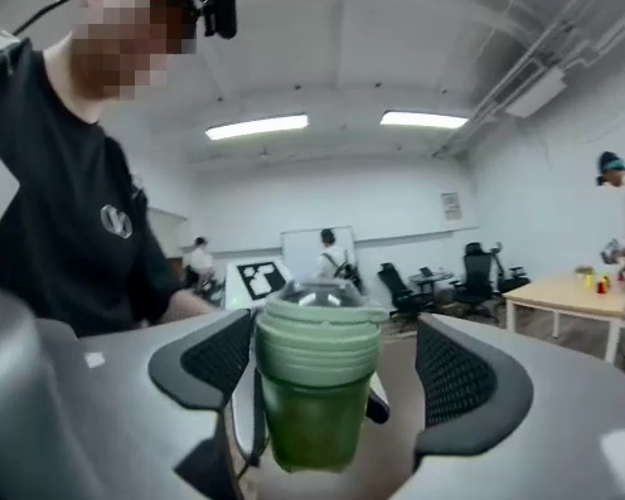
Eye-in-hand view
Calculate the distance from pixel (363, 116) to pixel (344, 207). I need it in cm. 161.6 centimetres
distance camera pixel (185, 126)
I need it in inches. 94.4 inches
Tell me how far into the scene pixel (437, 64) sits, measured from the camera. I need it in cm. 142.5 centimetres
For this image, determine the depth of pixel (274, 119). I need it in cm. 187.1 centimetres
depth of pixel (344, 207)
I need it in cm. 339.1 centimetres
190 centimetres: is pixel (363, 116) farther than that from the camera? yes
